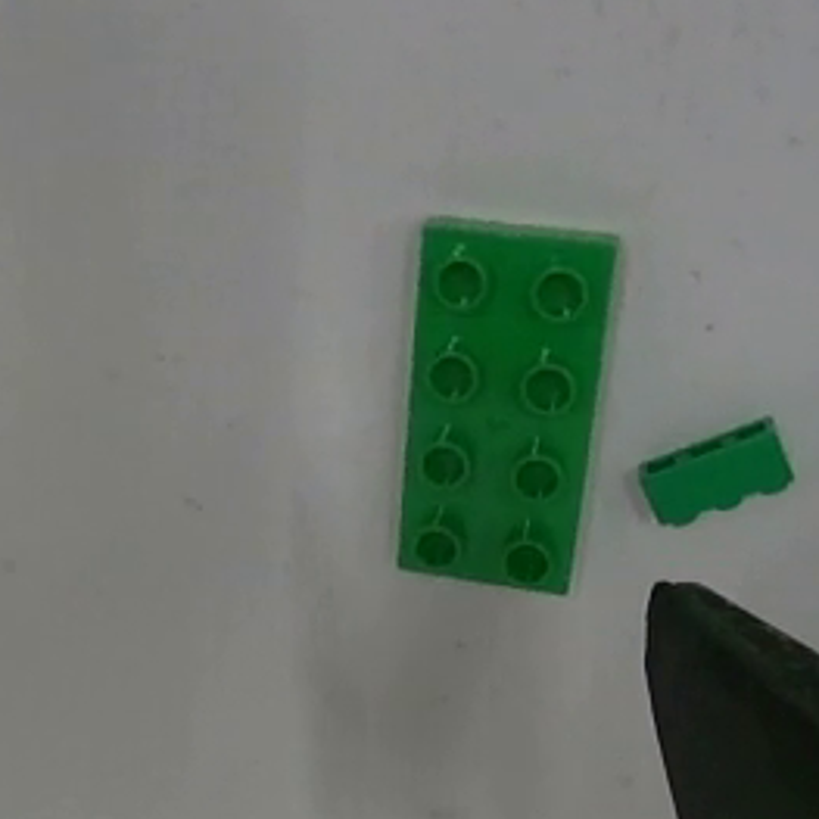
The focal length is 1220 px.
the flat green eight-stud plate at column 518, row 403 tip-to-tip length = 2.4 inches.
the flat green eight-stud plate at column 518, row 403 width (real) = 1.2 inches.
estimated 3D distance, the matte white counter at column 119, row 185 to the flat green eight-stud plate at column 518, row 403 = 3.2 inches.
